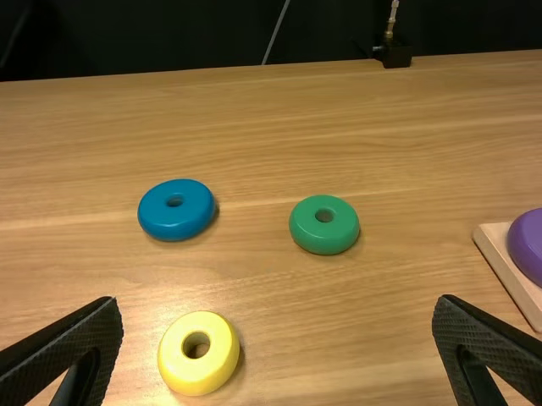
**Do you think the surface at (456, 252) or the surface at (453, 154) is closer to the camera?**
The surface at (456, 252).

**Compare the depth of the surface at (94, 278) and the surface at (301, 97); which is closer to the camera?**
The surface at (94, 278).

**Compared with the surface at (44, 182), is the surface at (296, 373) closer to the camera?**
Yes.

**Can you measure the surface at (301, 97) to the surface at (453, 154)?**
About 0.219 m.

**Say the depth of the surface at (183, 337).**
About 0.196 m.

